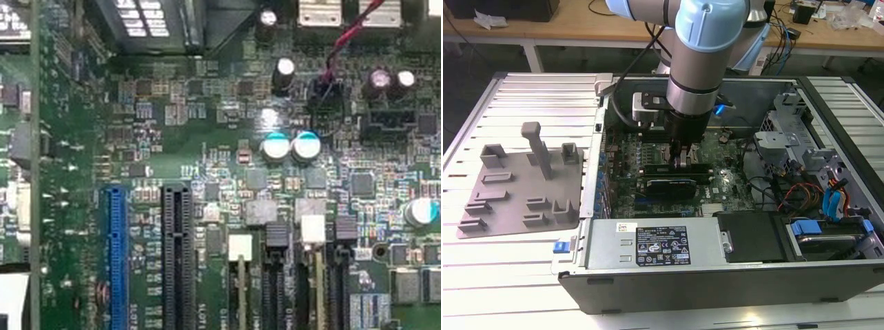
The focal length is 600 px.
Does point (114, 45) lie beyond 40 centimetres of the camera? Yes or no?
Answer:
No.
Point (62, 40) — depth? Roughly is fine. Spell it out.
Answer:
Fourteen centimetres.
From the camera, how far is point (206, 206)? Roughly is fine. Spell it out.
Answer:
Nineteen centimetres.
How much distance separates the camera from point (211, 75)? Roughly is fine. Spell it out.
Answer:
Nineteen centimetres.
Which is the closer of the two, point (423, 234) or point (88, 17)?
Answer:
Point (88, 17).
How far is it from point (131, 79) over to point (88, 17)? Roughly is fine. Spell it out.
Answer:
Four centimetres.
Would you say point (131, 79) sits under 30 centimetres away from the camera? Yes or no?
Answer:
Yes.
